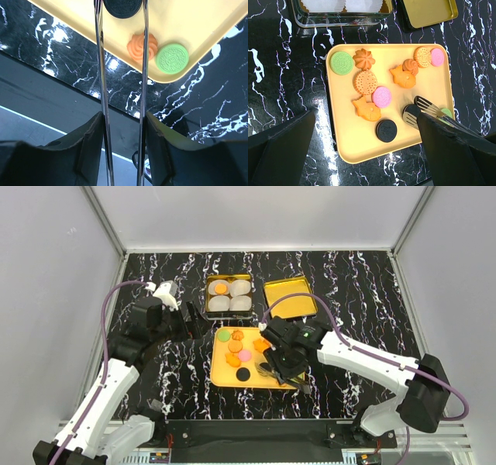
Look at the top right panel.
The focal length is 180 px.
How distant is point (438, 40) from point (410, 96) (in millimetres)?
173

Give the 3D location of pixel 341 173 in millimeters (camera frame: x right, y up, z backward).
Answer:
(-57, -149, -332)

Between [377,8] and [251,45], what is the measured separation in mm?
231

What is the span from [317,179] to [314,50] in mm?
226

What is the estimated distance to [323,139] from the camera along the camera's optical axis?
0.320 metres

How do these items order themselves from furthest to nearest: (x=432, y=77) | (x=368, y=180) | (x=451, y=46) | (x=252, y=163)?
1. (x=451, y=46)
2. (x=432, y=77)
3. (x=368, y=180)
4. (x=252, y=163)

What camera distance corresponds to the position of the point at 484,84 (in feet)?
1.787

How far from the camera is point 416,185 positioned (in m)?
0.415

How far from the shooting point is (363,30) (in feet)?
1.195

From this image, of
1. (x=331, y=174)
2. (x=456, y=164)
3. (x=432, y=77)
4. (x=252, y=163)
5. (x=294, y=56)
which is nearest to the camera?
(x=252, y=163)

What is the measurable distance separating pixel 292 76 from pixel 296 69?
0.014 m

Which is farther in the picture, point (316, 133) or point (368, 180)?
point (368, 180)

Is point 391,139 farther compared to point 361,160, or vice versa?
point 391,139

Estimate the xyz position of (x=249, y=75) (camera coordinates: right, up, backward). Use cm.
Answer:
(-18.8, 2.7, -27.2)

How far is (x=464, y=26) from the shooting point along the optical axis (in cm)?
51.3

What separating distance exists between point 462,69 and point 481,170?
488 millimetres

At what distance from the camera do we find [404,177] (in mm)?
399

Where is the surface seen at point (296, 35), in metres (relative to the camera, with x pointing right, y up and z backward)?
(-0.129, 0.098, -0.305)

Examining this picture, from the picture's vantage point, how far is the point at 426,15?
0.445 m

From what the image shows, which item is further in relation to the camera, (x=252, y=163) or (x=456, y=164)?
(x=456, y=164)

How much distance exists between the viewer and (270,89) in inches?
11.18

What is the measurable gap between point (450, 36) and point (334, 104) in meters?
0.360

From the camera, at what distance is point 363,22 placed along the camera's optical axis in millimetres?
348
